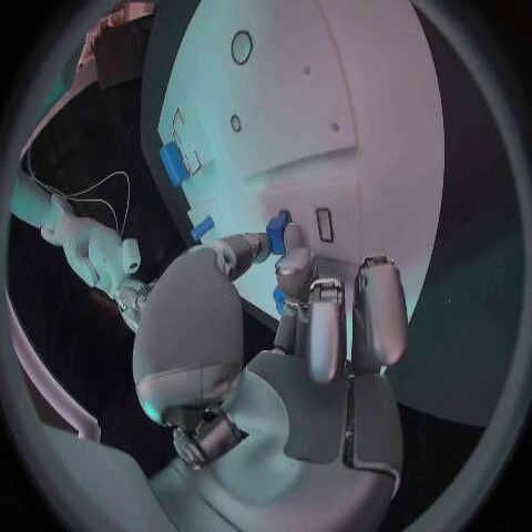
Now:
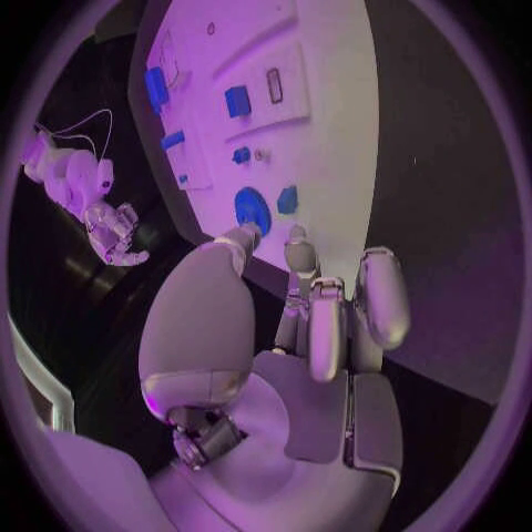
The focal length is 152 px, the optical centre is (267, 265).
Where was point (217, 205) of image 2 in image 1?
[252, 283]
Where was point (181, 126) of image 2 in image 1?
[209, 213]
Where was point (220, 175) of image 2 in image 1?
[255, 265]
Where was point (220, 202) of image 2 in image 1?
[255, 282]
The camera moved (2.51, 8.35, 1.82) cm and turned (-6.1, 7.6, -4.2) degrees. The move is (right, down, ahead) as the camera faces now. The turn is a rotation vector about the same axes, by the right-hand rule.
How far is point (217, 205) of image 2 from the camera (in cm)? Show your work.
Same point in image 1: (252, 283)
Lens distortion: too large to triangulate
Depth ≈ 26.8 cm
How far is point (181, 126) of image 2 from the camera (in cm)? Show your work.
Same point in image 1: (209, 213)
Lens distortion: too large to triangulate
Depth ≈ 19.2 cm
